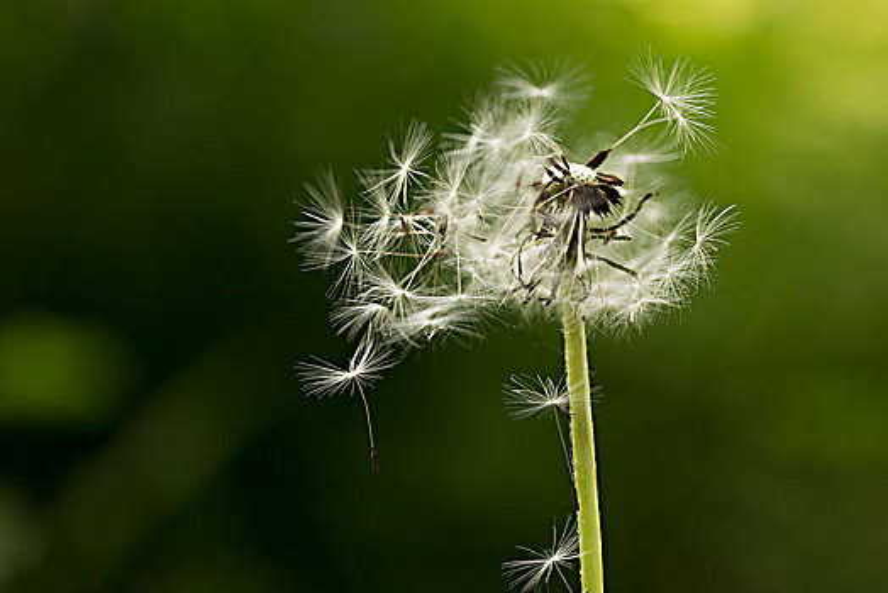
For my depth test, please say which of the dandelion seed at (680,97) and the spot at pixel (583,204) is the farther object. Answer: The dandelion seed at (680,97).
Range to the dandelion seed head? Measure in centimeters. Answer: 11.6 centimeters.
Quick one: depth of the spot at pixel (543,399)? Measure in centimeters. Answer: 12.0 centimeters.
